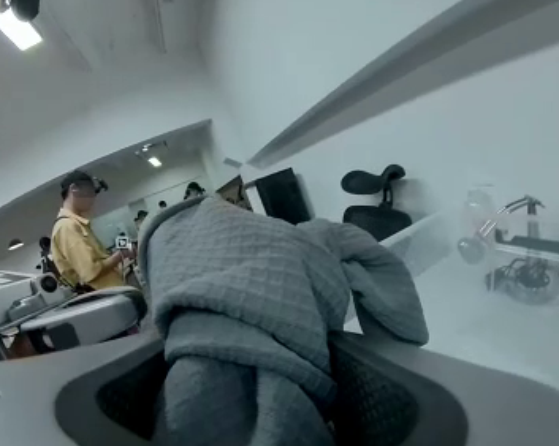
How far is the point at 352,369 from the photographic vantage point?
0.265ft

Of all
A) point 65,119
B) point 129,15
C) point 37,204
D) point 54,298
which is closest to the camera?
point 54,298

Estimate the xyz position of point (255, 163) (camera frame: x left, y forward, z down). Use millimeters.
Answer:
(272, 2728, -693)

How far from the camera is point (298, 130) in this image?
1659 mm

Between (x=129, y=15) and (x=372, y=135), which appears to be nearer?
(x=372, y=135)

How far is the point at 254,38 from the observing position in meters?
1.308

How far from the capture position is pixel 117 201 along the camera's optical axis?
3717 millimetres

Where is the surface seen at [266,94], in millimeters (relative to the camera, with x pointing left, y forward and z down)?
(76, 1518, -883)

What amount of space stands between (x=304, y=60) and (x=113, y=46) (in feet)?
8.399

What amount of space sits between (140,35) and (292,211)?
2649 millimetres

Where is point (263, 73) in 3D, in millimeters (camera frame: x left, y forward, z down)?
(91, 1422, -986)

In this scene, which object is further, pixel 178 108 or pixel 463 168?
pixel 178 108

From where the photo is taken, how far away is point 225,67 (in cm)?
197.1

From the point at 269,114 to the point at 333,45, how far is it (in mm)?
863

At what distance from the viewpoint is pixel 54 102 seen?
1934 millimetres

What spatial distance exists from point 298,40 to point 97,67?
103.25 inches

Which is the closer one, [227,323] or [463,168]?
[227,323]

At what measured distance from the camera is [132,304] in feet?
0.471

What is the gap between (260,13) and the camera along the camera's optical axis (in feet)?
3.620

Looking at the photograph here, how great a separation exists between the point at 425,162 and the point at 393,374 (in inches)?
39.50

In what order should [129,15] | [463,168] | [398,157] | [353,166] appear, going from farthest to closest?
[129,15]
[353,166]
[398,157]
[463,168]

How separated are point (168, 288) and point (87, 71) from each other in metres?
3.458

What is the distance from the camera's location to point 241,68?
1.687 metres
